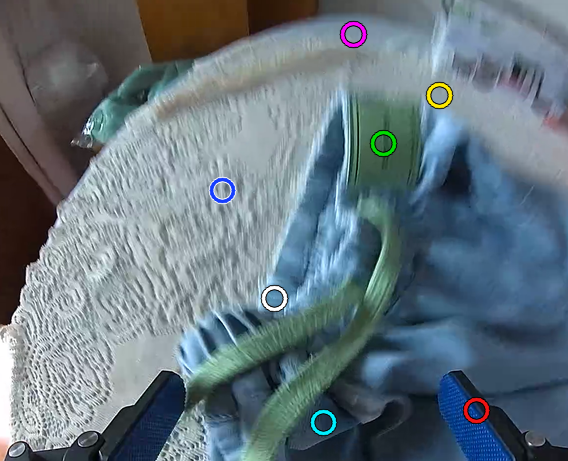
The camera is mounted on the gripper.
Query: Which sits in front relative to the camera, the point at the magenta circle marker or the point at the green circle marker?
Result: That would be the point at the green circle marker.
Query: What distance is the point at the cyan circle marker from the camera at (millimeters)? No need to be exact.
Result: It's roughly 110 mm from the lens.
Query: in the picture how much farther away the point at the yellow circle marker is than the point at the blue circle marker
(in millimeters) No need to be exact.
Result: 78 mm.
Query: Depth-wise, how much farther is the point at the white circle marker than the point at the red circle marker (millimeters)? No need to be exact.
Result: By about 113 mm.
